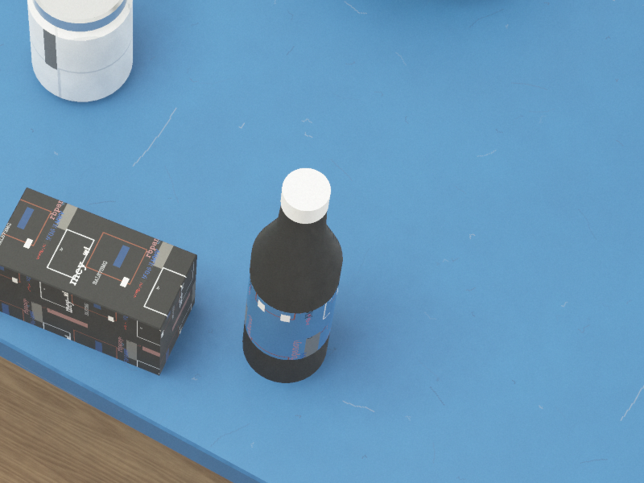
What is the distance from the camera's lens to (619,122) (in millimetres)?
1725

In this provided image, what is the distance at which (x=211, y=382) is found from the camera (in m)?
1.605

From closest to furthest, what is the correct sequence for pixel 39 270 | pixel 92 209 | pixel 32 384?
pixel 39 270 → pixel 92 209 → pixel 32 384

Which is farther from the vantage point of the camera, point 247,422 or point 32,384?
point 32,384

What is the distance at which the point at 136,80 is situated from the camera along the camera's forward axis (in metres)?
1.711

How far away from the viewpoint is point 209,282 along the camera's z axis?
1640 millimetres

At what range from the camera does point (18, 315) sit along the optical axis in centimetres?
161.0

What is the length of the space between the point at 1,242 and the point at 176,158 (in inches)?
7.09

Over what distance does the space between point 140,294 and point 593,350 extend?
0.331 metres

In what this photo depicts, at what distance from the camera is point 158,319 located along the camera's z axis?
5.047 ft

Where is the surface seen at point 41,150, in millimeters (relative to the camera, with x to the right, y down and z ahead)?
(-205, -66, 1678)

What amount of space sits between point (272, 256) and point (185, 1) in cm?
34.3

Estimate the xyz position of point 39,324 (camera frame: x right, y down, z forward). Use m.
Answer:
(-0.197, 0.058, 1.608)

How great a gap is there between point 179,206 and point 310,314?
0.640 ft

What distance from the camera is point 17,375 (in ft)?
8.042

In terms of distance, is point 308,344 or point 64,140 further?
point 64,140

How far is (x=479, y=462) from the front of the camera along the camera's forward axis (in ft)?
5.224

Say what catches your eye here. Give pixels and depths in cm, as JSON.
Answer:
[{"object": "box", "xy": [95, 281], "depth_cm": 154.8}]
